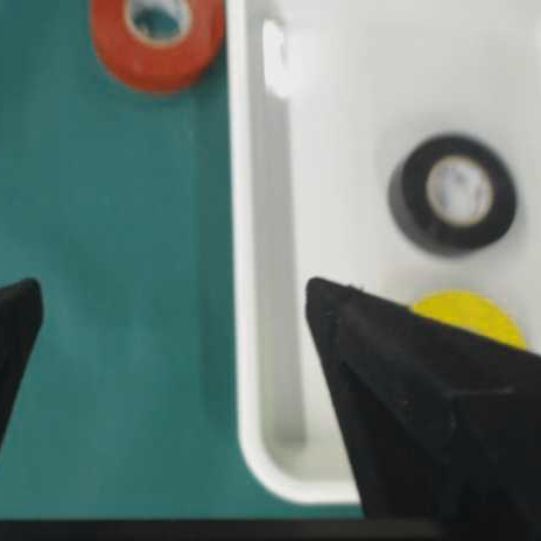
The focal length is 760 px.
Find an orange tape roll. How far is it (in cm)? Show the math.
Position in the image: (152, 63)
Edges: (92, 37), (223, 37)
Span in the image = 223 − 92 = 131 px
True span ≈ 6.9 cm
Distance = focal length × true span / span in the image = 760 × 6.9 / 131 = 40.0 cm
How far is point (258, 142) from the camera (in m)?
0.399
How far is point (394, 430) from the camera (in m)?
0.125
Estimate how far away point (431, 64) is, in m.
0.432
